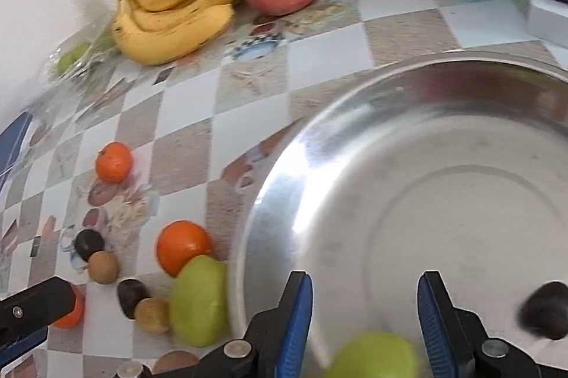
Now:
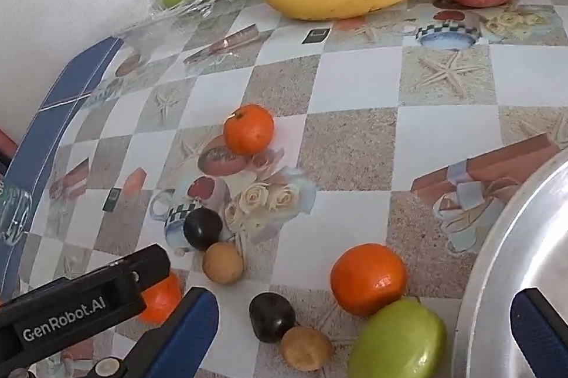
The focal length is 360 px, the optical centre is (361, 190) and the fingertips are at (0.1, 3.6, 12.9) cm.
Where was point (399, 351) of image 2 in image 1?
[190, 296]
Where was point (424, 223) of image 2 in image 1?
[230, 200]
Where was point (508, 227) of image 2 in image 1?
[263, 183]
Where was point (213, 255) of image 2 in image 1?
[93, 263]
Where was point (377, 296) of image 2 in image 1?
[179, 258]
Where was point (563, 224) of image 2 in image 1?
[332, 171]
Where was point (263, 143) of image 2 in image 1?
[123, 170]
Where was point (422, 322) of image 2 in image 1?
[204, 270]
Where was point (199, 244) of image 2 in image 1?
[87, 258]
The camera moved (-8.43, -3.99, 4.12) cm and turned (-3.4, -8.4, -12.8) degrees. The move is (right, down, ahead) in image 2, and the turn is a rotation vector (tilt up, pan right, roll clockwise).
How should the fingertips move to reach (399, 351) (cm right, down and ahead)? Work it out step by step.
Same point in image 1: (190, 296)
Lens distortion: too large to triangulate
Depth by eye ≈ 13.4 cm
Right of the camera ≈ 1.5 cm
Down from the camera ≈ 6.5 cm
From the fingertips = (right, down, depth) - fingertips = (1.5, 6.5, 13.4) - (0.1, 3.6, 12.9) = (1.4, 2.9, 0.5) cm
Between the fingers? no
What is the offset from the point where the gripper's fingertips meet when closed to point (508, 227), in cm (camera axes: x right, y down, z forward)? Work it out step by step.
Same point in image 1: (263, 183)
Lens distortion: small
Without the rotation = (263, 183) rotated by (3.4, 8.4, 12.8) degrees = (323, 147)
Shift in x = 323 - 508 = -185 px
Pixels from centre = 323 - 361 = -38 px
Depth = (focal length · move right - pixels from centre · move ahead) / shift = (360 · (-8.43) - (-38) · 4.12) / (-185) = (-3034.8 - (-156.56)) / (-185) = -2878.24 / (-185) = 15.6 cm
Right of the camera ≈ 6.7 cm
Down from the camera ≈ 1.7 cm
From the fingertips = (right, down, depth) - fingertips = (6.7, 1.7, 15.6) - (0.1, 3.6, 12.9) = (6.6, -1.9, 2.7) cm
Between the fingers? no
